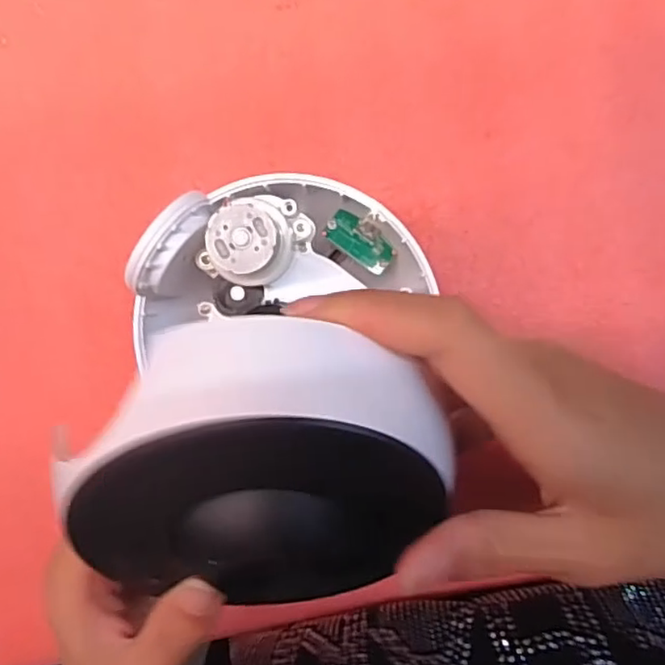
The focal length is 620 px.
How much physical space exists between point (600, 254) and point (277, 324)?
0.21 m

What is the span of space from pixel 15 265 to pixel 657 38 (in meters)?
0.34

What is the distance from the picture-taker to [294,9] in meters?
0.31

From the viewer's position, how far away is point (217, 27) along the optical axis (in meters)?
0.31

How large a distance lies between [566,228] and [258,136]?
15.8cm

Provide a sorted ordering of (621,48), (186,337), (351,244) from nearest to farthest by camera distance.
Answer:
(186,337) < (351,244) < (621,48)

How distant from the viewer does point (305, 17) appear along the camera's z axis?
30.9cm

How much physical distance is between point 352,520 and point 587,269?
198mm

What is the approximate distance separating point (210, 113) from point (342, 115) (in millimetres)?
66

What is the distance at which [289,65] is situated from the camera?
1.022 ft

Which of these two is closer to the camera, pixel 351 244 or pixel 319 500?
pixel 319 500

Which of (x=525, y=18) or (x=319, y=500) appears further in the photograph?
(x=525, y=18)

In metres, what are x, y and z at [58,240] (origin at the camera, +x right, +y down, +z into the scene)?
(-0.142, -0.047, 0.327)

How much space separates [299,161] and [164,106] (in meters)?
0.07

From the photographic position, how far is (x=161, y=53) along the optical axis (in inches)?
12.38

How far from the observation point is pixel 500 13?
0.30m

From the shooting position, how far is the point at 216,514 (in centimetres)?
16.2

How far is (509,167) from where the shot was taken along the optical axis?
1.005ft

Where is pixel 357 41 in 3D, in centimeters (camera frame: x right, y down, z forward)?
(1.2, -14.1, 30.9)

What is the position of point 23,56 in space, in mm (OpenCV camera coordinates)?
(-155, -138, 319)

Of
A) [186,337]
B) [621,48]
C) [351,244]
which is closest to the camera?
[186,337]

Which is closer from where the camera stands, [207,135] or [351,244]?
[351,244]

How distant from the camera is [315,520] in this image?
0.17 meters
